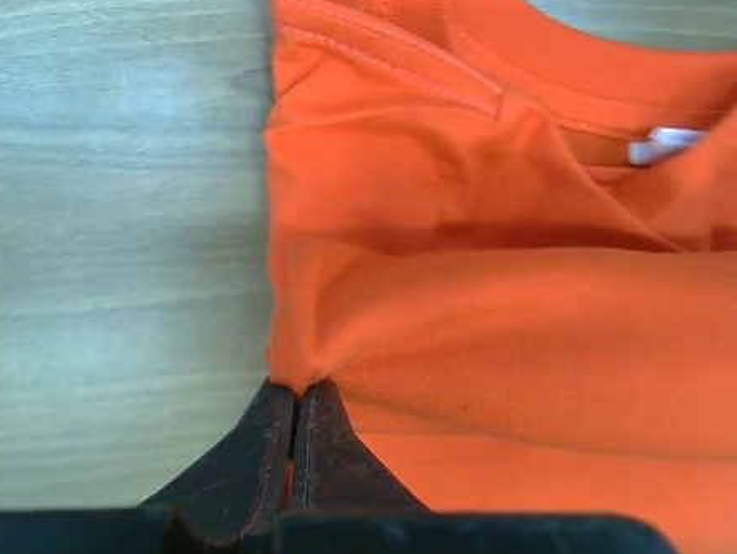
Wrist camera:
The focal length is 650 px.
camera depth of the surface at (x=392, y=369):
14 cm
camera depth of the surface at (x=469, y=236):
21 cm
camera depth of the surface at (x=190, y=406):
22 cm
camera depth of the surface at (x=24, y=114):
19 cm
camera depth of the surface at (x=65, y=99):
19 cm
